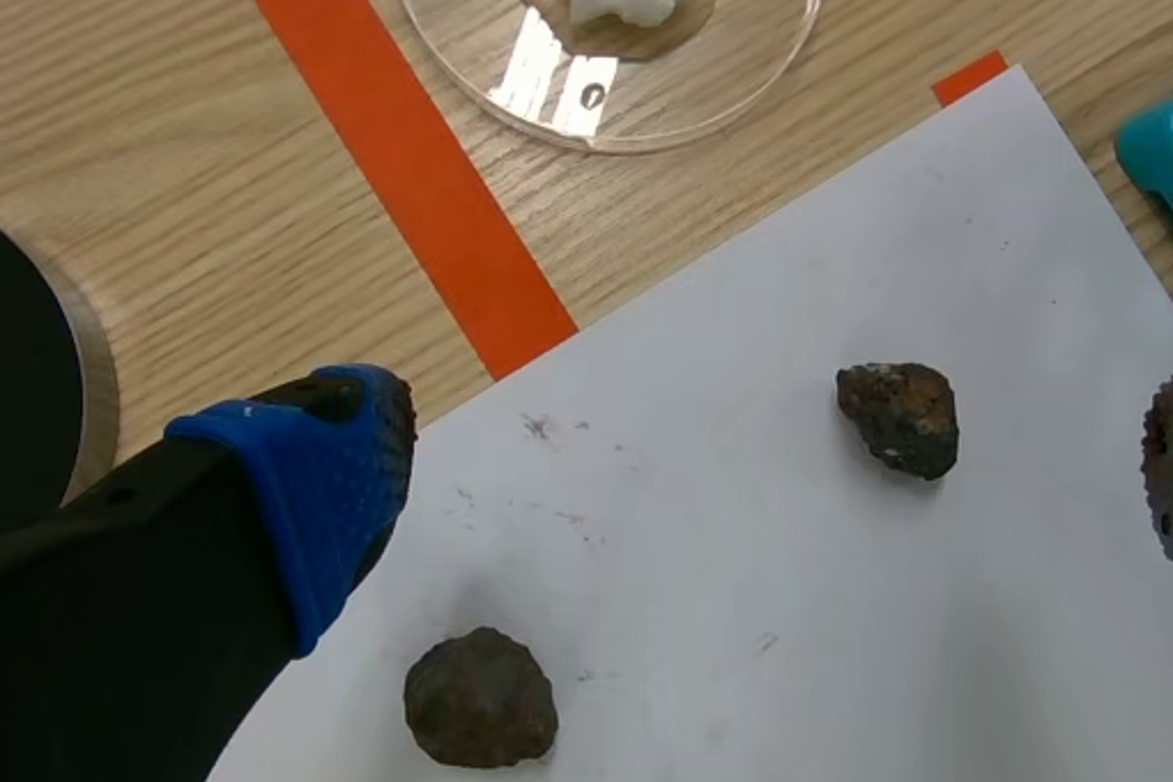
Would rotating the camera to the left push the white paper at (877, 709) further from the centre of view?
yes
Suppose the image is mirrored across its vertical midline. Is the white paper at (877, 709) then right or left of centre?
left
